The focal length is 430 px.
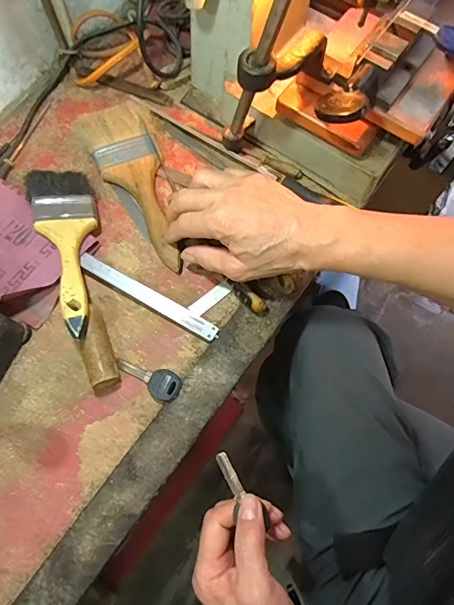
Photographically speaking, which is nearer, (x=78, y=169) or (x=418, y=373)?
(x=78, y=169)

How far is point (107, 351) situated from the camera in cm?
39.2

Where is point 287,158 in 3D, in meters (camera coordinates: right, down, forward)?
(0.068, -0.163, 0.481)

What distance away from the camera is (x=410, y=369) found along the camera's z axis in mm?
1102

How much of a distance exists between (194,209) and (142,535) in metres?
0.850

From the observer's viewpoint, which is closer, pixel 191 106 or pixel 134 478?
pixel 134 478

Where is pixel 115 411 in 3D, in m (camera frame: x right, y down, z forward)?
(-0.103, 0.100, 0.392)

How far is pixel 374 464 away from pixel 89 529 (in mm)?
274

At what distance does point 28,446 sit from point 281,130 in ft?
1.313

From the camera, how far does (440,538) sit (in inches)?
15.21

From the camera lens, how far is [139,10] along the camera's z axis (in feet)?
1.422

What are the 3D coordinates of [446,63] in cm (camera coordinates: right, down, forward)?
(21.6, -23.5, 41.8)

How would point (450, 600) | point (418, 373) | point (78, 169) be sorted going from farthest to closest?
point (418, 373)
point (78, 169)
point (450, 600)

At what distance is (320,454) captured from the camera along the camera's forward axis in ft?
1.438

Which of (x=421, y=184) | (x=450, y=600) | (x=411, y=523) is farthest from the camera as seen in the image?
(x=421, y=184)

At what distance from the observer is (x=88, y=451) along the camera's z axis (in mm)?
380

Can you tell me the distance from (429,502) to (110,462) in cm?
30.7

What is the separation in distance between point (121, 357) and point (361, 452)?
0.259 m

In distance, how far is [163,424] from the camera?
1.248 feet

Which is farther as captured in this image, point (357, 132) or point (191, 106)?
point (191, 106)

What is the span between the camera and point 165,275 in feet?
1.437

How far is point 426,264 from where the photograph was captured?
1.063ft

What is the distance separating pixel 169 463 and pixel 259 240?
8.11 inches
